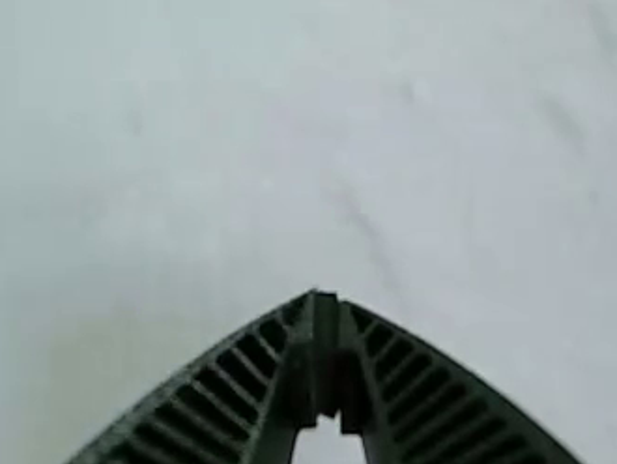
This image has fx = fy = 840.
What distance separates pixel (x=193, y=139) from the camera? About 9.9 in.
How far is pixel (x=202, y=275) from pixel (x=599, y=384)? About 4.3 in.
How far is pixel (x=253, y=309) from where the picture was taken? About 9.0 in.
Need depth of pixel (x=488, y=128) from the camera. About 8.6 in.
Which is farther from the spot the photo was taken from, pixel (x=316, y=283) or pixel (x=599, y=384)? Pixel (x=316, y=283).
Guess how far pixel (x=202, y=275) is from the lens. About 9.3 in.
